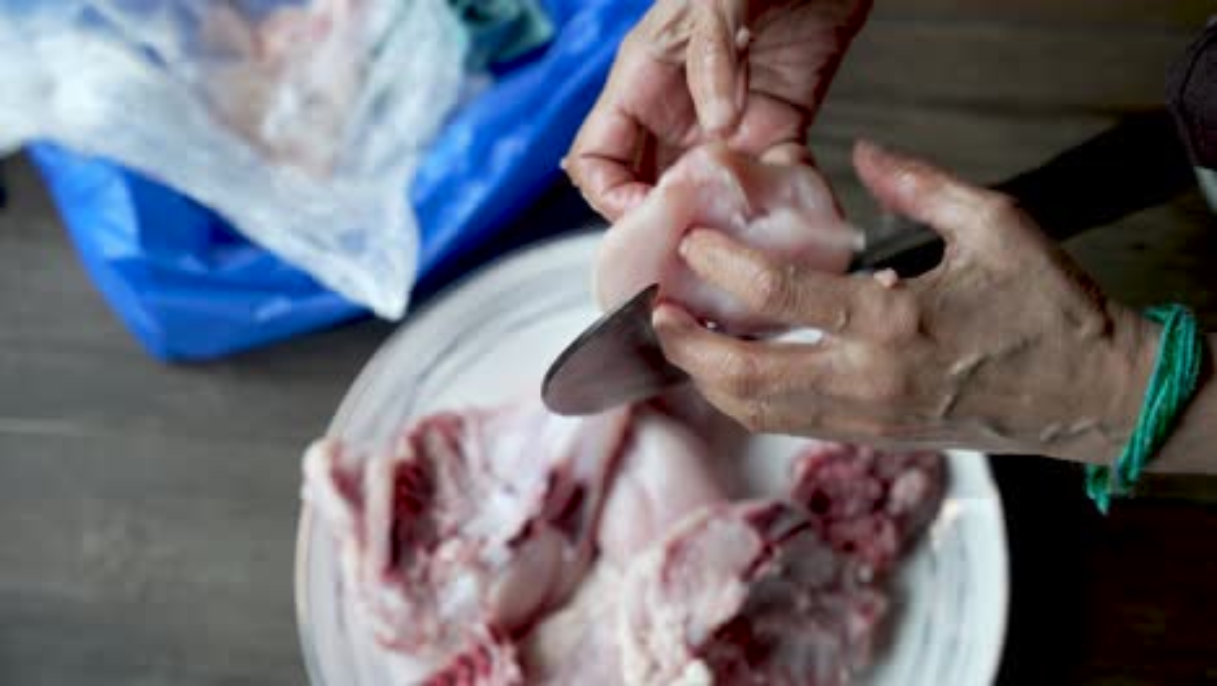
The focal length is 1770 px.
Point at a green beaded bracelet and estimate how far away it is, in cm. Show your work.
Position in the image: (1155, 404)
Opposite edges: (1106, 513), (1192, 315)
Span in the image = sqrt((1192 - 1106)^2 + (513 - 315)^2) = 216 px
Real span ≈ 7.0 cm
Depth = focal length * real span / span in the image = 1770 * 7.0 / 216 = 57.4 cm
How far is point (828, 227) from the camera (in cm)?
63.4
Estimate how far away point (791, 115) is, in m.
0.715
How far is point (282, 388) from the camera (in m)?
0.862
